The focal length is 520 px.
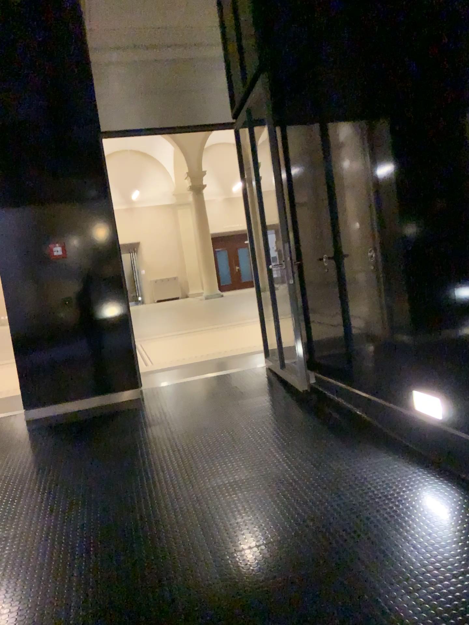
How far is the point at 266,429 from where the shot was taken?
370cm

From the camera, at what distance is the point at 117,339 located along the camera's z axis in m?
4.90

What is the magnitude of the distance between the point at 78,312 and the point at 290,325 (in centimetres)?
195

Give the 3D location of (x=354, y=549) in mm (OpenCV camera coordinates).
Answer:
(518, 1045, 2229)

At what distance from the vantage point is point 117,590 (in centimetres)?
213

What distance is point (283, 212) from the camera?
410 cm

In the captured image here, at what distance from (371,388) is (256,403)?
1.07 metres

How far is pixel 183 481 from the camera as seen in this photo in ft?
10.0

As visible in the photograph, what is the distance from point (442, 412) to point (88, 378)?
3.23 m

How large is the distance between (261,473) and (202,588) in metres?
0.99

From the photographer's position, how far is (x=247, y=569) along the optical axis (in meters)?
2.17

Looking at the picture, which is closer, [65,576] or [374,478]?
[65,576]

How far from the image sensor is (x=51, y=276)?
4637 millimetres

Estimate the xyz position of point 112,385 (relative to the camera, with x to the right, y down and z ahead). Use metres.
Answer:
(-1.12, 0.74, 4.82)

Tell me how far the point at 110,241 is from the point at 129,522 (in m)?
2.78

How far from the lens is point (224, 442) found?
140 inches

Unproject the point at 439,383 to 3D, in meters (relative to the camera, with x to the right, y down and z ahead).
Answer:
(1.14, 0.43, 2.87)

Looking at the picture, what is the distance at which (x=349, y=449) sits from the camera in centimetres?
326

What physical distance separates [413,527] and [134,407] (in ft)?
8.67
